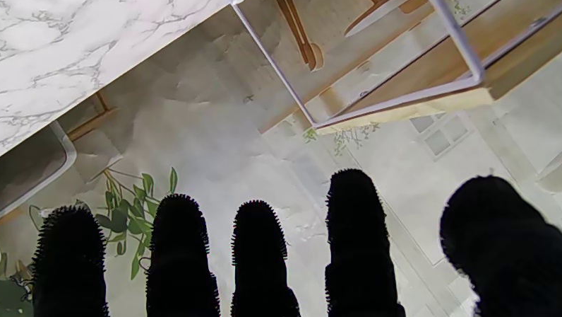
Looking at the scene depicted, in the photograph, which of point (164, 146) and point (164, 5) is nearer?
point (164, 5)

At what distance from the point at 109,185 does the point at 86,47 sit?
0.347m

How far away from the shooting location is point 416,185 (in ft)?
2.252

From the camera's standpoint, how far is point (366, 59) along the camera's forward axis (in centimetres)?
69.4

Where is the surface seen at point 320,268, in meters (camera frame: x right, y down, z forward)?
(0.068, 0.187, 0.659)

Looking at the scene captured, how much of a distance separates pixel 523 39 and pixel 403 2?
610 mm

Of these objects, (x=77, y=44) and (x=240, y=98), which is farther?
(x=240, y=98)

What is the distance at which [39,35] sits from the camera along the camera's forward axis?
272mm

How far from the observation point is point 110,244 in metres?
0.629

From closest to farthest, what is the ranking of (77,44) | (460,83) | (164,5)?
1. (460,83)
2. (77,44)
3. (164,5)

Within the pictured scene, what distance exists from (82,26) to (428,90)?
26.3cm

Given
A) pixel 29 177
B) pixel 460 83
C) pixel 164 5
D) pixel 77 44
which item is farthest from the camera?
pixel 29 177

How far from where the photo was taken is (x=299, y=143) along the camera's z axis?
66.9 centimetres

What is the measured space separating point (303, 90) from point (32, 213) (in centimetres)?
49.5

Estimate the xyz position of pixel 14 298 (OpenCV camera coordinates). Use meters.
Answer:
(-0.426, 0.223, 0.606)

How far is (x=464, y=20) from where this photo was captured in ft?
2.442

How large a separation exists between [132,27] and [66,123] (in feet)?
1.170

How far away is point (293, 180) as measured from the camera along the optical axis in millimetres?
663

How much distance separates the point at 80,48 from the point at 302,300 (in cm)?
50.9

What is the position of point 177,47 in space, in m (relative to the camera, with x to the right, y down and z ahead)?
(-0.178, -0.190, 0.661)

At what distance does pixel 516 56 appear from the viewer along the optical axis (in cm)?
15.1

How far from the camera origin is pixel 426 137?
2.280ft
